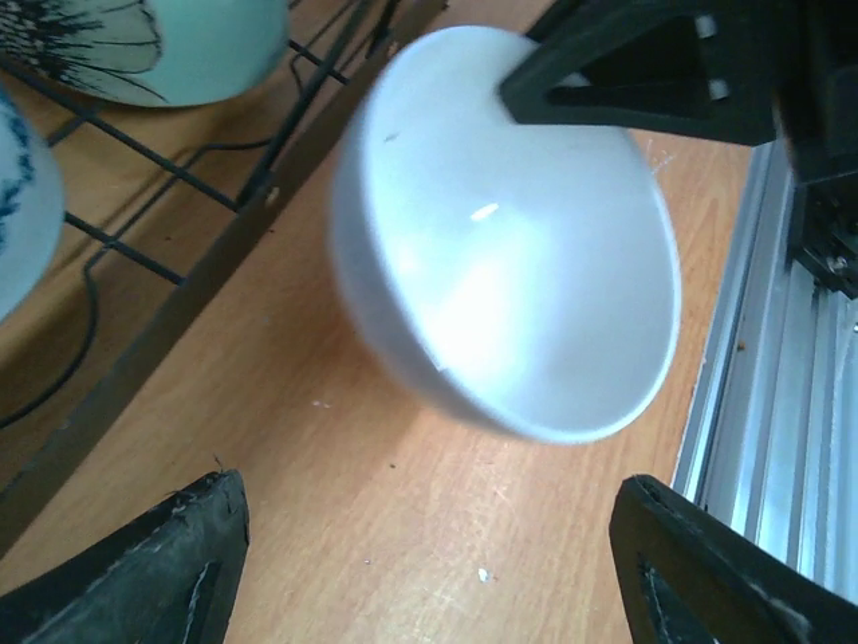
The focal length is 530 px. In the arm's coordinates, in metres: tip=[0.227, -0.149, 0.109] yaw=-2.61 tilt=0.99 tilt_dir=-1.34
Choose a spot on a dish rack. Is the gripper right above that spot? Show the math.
Dish rack: at (144, 258)
Going straight down, the gripper lands at: (306, 540)
Offset right in the picture ≈ -0.068 m
Offset up in the picture ≈ 0.081 m
Picture right, in the arm's axes = (cos(yaw), sin(yaw)) = (cos(-2.61), sin(-2.61)) = (-0.862, -0.507)
Picture up, in the arm's axes = (-sin(yaw), cos(yaw)) = (0.507, -0.862)
Move = offset right * picture right + offset up * picture up = -0.068 * (-0.862, -0.507) + 0.081 * (0.507, -0.862) = (0.100, -0.035) m
Goal = tip + move = (0.227, -0.149) + (0.100, -0.035) = (0.327, -0.184) m
Distance to move = sqrt(0.100^2 + (-0.035)^2) = 0.106 m
Lined up (within 0.02 m)? 0.106 >= 0.02, so no
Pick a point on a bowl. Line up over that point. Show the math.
Bowl: at (504, 255)
Going straight down, the gripper lands at: (306, 540)
Offset right in the picture ≈ 0.051 m
Offset up in the picture ≈ 0.099 m
Picture right, in the arm's axes = (cos(yaw), sin(yaw)) = (cos(-2.61), sin(-2.61)) = (-0.862, -0.507)
Picture up, in the arm's axes = (-sin(yaw), cos(yaw)) = (0.507, -0.862)
Move = offset right * picture right + offset up * picture up = 0.051 * (-0.862, -0.507) + 0.099 * (0.507, -0.862) = (0.006, -0.111) m
Goal = tip + move = (0.227, -0.149) + (0.006, -0.111) = (0.233, -0.260) m
Distance to move = sqrt(0.006^2 + (-0.111)^2) = 0.111 m
Lined up before the move (within 0.02 m)? 0.111 >= 0.02, so no
